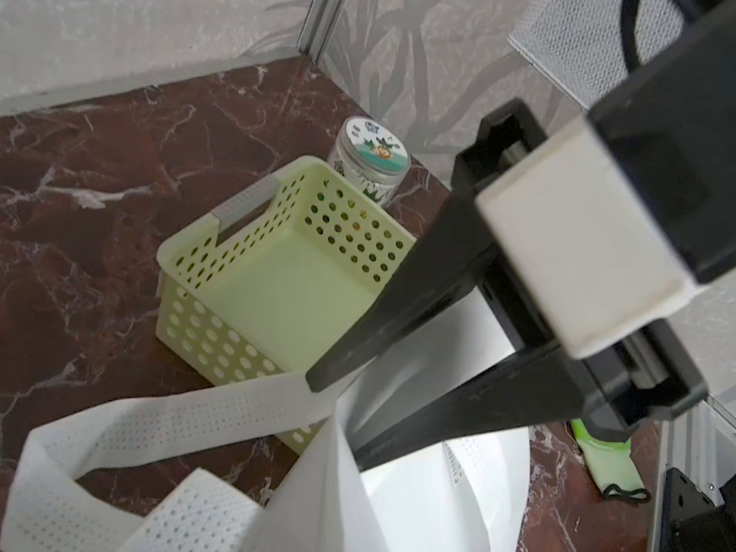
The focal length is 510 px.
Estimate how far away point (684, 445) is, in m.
0.682
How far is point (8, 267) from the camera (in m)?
0.369
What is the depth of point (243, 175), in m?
0.552
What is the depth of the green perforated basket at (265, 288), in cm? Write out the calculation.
True size ≈ 22.0 cm
Edge pixels: (184, 359), (353, 185)
Size in pixels = √((353 - 184)² + (359 - 185)²) = 243 px
Depth = focal length × true size / size in pixels = 510 × 22.0 / 243 = 46.2 cm
